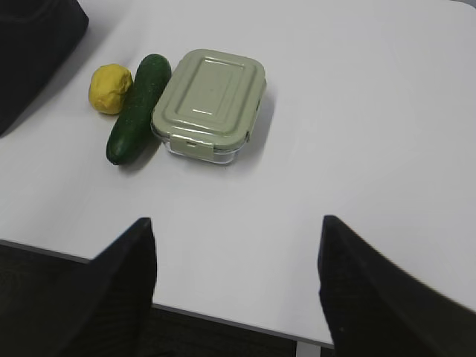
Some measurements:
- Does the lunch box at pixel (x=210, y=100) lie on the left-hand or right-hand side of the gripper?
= left
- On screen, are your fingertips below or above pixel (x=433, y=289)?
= above
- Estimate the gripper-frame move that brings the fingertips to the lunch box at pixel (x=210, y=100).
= 0.9 inches left, 1.0 inches down, 11.1 inches forward
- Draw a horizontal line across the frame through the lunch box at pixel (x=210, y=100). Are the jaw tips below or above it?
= below
